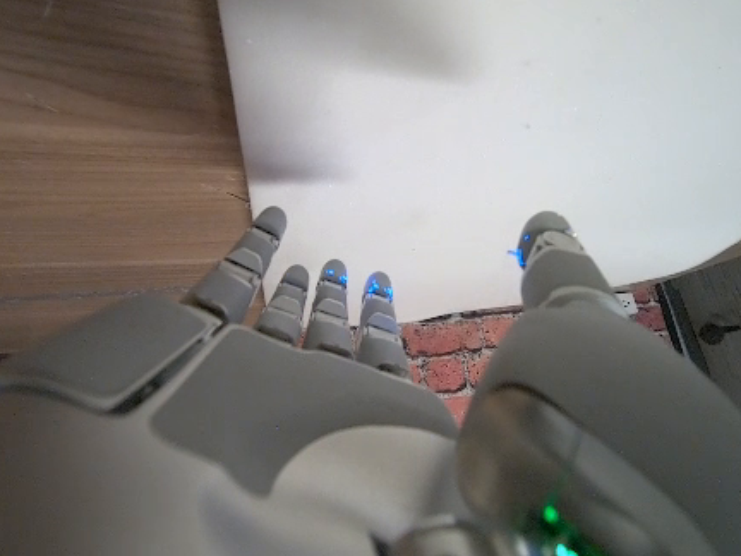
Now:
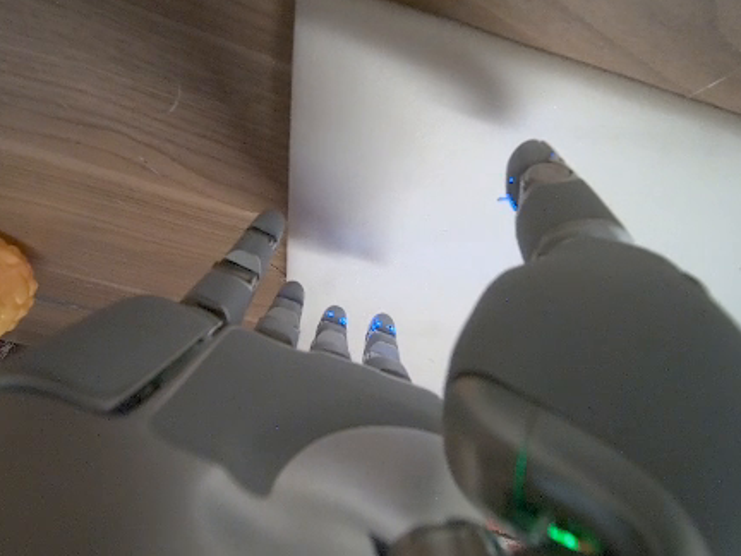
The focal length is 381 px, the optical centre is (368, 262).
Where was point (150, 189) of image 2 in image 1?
[55, 136]
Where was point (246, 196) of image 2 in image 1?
[175, 114]
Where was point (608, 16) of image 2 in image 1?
out of view
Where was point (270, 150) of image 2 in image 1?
[192, 44]
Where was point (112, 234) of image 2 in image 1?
[28, 205]
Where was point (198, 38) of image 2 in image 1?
out of view
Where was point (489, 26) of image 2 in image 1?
out of view
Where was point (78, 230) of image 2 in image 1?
out of view
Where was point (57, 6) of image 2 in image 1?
out of view
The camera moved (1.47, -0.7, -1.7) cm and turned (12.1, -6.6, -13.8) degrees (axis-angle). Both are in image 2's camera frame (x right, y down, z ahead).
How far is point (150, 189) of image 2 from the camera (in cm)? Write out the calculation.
Match in image 1: (55, 136)
Lens distortion: small, but non-square pixels can throw off triangulation
Depth ≈ 23.6 cm
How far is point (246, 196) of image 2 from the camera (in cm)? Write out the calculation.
Match in image 1: (175, 114)
Lens distortion: small, but non-square pixels can throw off triangulation
Depth ≈ 23.0 cm
